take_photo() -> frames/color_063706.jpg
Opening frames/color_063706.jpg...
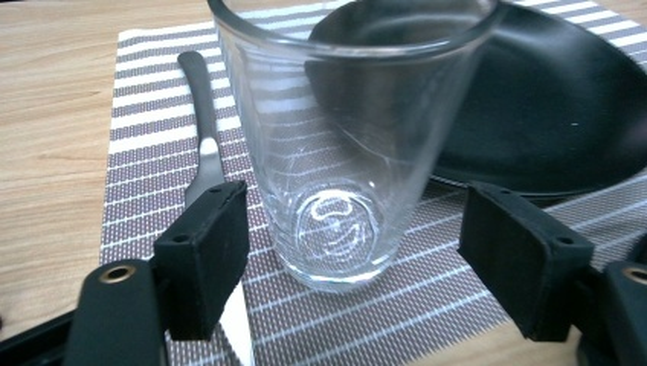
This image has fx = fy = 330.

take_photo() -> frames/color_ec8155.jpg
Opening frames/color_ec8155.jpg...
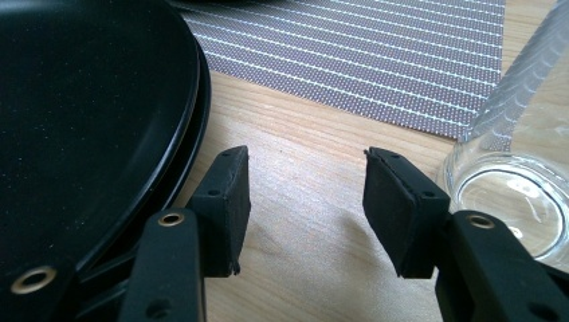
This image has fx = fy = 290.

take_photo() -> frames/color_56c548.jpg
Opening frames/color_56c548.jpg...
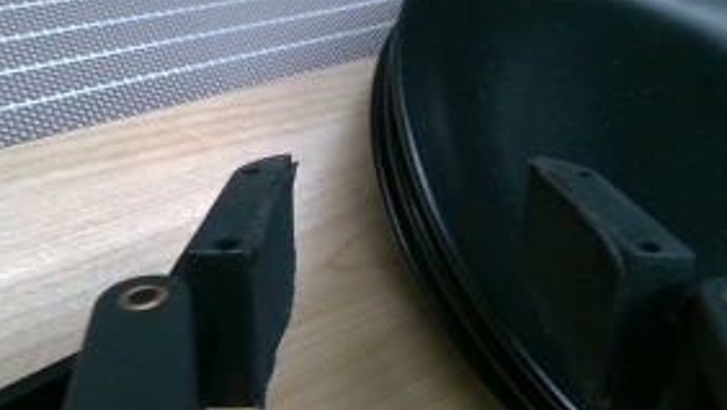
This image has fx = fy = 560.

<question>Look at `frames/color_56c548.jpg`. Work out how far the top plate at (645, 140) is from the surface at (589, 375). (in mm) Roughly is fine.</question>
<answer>158 mm</answer>
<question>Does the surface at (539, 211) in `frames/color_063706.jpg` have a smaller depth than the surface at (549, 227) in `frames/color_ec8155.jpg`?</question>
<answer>yes</answer>
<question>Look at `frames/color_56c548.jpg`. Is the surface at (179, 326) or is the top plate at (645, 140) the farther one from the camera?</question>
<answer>the top plate at (645, 140)</answer>
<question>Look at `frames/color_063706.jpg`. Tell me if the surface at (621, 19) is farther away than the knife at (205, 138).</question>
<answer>yes</answer>
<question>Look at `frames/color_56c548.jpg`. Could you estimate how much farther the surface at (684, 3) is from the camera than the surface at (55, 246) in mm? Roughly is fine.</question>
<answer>91 mm</answer>
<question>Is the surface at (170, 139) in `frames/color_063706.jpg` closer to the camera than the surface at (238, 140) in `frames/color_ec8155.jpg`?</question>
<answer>no</answer>
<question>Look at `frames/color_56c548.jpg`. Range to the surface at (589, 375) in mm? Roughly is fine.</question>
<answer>78 mm</answer>
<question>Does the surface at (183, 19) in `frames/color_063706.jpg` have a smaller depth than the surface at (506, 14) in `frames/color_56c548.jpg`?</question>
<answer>no</answer>
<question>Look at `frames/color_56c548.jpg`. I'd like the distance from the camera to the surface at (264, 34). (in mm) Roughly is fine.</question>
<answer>195 mm</answer>
